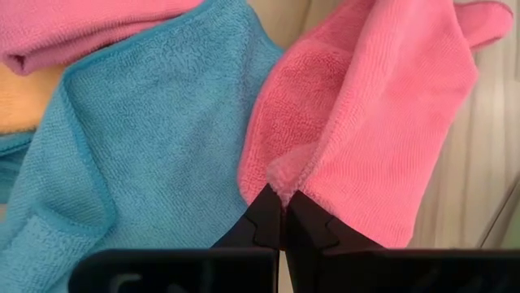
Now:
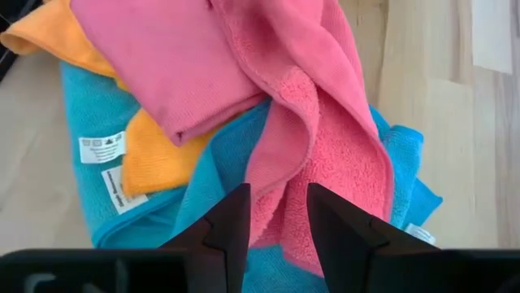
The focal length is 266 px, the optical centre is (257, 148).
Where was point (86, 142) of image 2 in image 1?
out of view
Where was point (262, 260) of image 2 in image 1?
[134, 215]
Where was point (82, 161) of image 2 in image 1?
out of view
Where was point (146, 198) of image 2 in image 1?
out of view
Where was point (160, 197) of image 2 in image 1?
[14, 139]
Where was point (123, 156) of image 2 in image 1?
out of view
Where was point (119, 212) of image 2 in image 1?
out of view
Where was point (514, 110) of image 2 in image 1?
hidden
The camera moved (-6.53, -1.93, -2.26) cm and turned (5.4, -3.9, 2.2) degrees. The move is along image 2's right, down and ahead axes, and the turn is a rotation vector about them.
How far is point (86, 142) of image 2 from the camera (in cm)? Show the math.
In image 1: out of view, so can't triangulate
Estimated depth ≈ 19.1 cm
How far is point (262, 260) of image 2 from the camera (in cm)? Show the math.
In image 1: (134, 215)
Lens distortion: small
Corrected for the turn = (134, 215) rotated by (-5.4, 3.9, -2.2) degrees = (155, 244)
Disparity in x = 155 − 262 = -107 px
Pixels from centre = 155 − 257 = -102 px
Depth = (focal length × move right − pixels from centre × move ahead) ÷ disparity = (266 × (-6.53) − (-102) × (-2.26)) ÷ (-107) = (-1736.98 − 230.52) ÷ (-107) = -1967.5 ÷ (-107) = 18.4 cm
